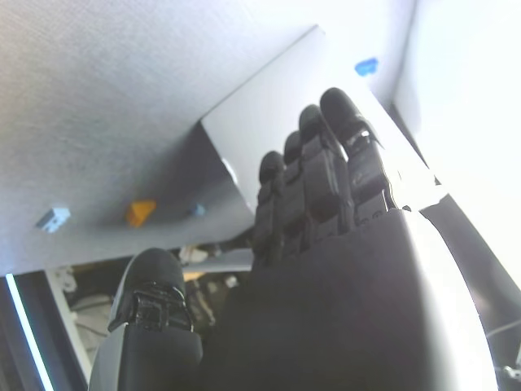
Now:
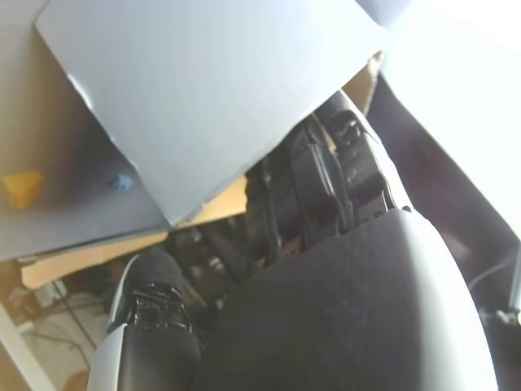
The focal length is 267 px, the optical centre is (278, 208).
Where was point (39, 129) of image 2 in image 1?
[169, 175]
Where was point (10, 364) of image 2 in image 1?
[70, 349]
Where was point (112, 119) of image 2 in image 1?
[250, 192]
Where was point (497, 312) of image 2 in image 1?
[505, 367]
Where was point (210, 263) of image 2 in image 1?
[227, 282]
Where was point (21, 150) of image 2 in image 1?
[152, 187]
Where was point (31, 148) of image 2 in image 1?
[158, 187]
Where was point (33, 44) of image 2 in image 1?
[193, 130]
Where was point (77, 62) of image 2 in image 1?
[230, 152]
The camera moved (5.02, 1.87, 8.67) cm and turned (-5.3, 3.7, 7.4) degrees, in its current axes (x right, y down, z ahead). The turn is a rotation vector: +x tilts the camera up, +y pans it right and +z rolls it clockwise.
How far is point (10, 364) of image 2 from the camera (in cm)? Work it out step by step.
In image 1: (70, 349)
Lens distortion: too large to triangulate
Depth by eye ≈ 46.1 cm
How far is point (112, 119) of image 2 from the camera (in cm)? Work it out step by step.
In image 1: (250, 192)
Lens distortion: small
Corrected for the turn = (250, 192) rotated by (5.3, -3.7, -7.4) degrees = (229, 172)
Disparity in x = 229 - 112 = 117 px
Pixels from centre = 229 - 278 = -49 px
Depth = (focal length * move right - pixels from centre * move ahead) / disparity = (267 * 5.02 - (-49) * 8.67) / 117 = (1340.34 - (-424.83)) / 117 = 1765.17 / 117 = 15.1 cm
